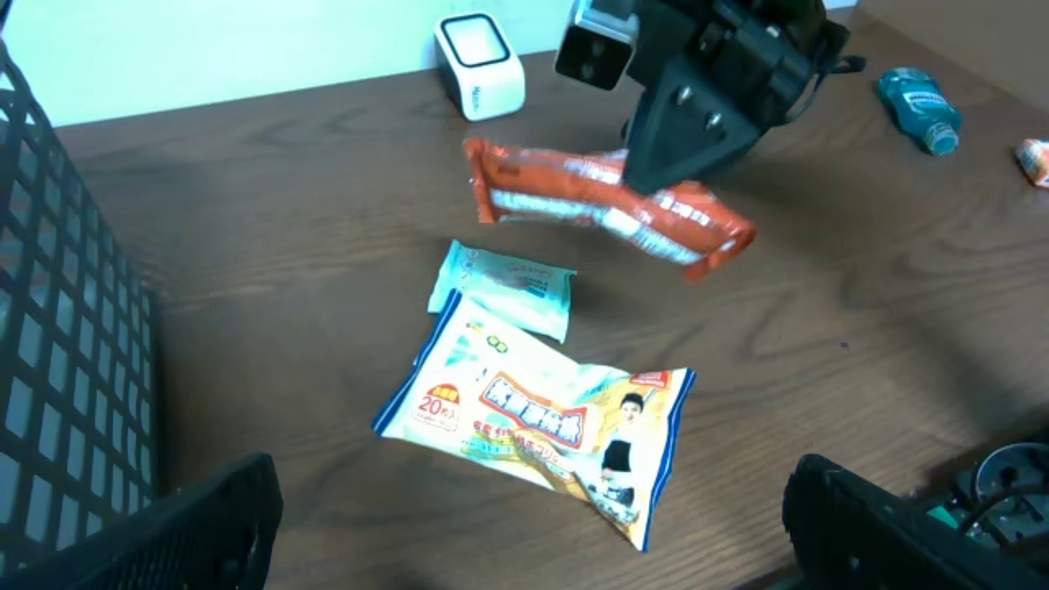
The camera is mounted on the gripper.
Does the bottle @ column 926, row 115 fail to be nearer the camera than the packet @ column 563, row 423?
Yes

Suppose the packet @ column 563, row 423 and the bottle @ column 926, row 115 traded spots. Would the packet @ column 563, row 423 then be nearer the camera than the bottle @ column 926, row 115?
No

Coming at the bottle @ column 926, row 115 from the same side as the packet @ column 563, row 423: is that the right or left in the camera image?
Left

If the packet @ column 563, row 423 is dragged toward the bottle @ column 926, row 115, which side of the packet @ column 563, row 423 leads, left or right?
Right

